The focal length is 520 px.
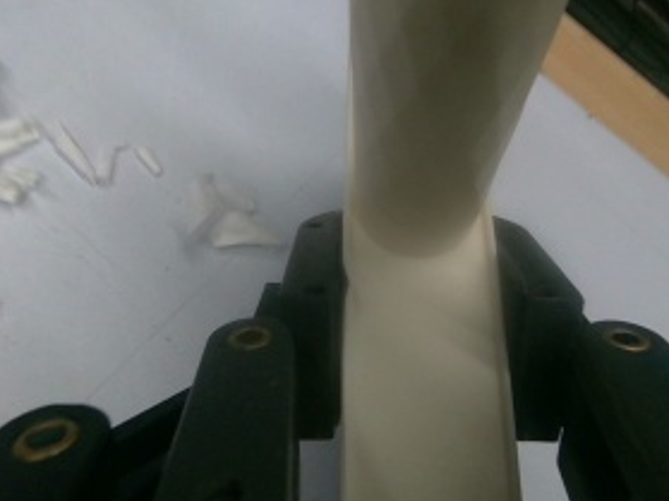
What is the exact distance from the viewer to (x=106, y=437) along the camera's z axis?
62 millimetres

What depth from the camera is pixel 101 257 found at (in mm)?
166

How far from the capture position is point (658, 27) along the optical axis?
1.44 metres

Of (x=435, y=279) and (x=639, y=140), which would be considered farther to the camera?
(x=639, y=140)

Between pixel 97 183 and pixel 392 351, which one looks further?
pixel 97 183

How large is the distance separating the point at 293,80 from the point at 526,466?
0.17m

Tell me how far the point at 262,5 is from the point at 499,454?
0.705ft

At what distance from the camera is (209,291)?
0.17m

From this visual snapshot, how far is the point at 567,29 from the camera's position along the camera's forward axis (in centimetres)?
32.4

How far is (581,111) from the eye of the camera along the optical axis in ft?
0.88

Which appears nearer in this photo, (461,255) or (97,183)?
(461,255)

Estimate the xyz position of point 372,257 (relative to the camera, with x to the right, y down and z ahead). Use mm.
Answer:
(7, 1, 93)

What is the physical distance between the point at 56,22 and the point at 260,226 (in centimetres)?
10.8

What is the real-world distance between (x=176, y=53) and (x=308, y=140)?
61mm

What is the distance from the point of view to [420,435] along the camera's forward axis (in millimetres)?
75

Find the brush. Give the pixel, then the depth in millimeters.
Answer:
(435,195), 85 millimeters

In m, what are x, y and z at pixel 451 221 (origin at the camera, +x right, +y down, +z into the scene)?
(0.021, -0.005, 0.091)

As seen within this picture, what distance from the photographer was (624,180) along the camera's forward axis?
0.26 meters
